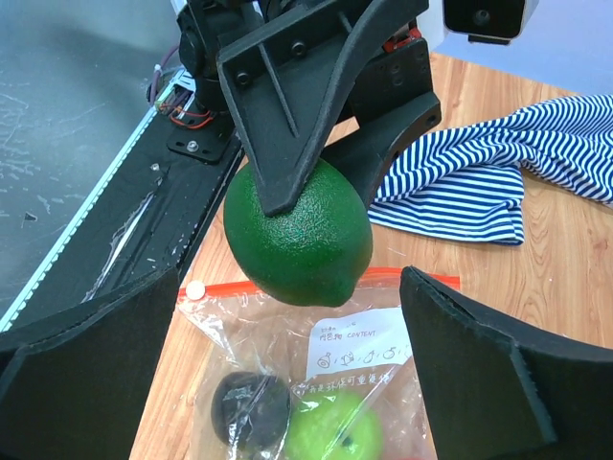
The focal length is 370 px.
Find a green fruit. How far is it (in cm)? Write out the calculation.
Pixel: (307, 256)
Opposite edges: (225, 233), (371, 233)
Apparent size = 371 − 225 = 146 px
Real size ≈ 6.6 cm
Distance from the camera = focal length × real size / apparent size = 370 × 6.6 / 146 = 16.7 cm
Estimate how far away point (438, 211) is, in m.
0.45
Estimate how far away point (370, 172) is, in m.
0.22
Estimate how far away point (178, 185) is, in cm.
44.0
